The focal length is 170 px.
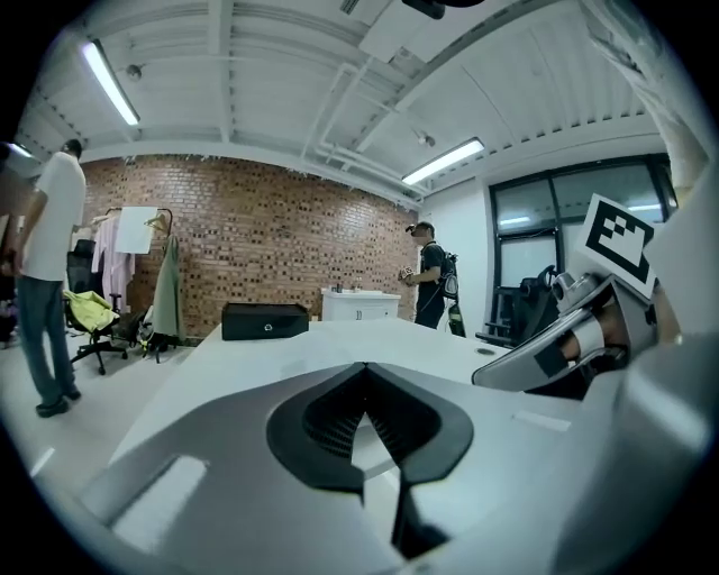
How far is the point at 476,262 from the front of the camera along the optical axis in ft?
7.080

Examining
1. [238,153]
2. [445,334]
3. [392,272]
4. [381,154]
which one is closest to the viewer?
[445,334]

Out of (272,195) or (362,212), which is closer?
(272,195)

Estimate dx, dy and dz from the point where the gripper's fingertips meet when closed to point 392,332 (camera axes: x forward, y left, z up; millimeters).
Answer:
(492, -106, -134)

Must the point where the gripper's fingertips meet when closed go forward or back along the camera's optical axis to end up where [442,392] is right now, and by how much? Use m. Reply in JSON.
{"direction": "back", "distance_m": 0.048}

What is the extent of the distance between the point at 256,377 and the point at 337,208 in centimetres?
247.5

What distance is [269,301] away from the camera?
6.424 ft

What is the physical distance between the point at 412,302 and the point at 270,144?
353.3 cm

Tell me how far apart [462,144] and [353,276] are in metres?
2.204

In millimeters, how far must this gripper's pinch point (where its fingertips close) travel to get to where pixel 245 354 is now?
343

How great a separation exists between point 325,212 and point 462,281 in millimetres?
2272

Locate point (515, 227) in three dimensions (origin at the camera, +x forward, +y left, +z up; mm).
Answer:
(1880, -2211, 791)

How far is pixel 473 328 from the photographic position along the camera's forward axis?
7.020 ft

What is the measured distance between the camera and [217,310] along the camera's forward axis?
164.9cm

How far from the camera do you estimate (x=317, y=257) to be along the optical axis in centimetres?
224.6

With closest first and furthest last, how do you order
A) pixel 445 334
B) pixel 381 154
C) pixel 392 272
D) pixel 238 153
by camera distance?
pixel 445 334
pixel 238 153
pixel 381 154
pixel 392 272

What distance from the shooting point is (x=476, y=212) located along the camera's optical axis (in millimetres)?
2132

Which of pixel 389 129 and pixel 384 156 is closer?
pixel 389 129

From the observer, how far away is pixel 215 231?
1.600 metres

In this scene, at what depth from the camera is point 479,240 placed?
2.122 meters

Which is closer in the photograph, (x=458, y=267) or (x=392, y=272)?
(x=458, y=267)

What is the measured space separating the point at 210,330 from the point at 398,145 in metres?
3.447

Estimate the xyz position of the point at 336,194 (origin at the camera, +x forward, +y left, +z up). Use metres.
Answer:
(2.346, 0.377, 1.306)

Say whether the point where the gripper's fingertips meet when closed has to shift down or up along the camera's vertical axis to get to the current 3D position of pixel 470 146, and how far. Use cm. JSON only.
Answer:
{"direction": "up", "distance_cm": 150.4}

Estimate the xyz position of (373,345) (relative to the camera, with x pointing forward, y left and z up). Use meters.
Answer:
(0.463, -0.034, -0.180)

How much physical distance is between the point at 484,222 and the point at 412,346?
97.26 inches

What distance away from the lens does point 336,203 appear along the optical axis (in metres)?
2.351
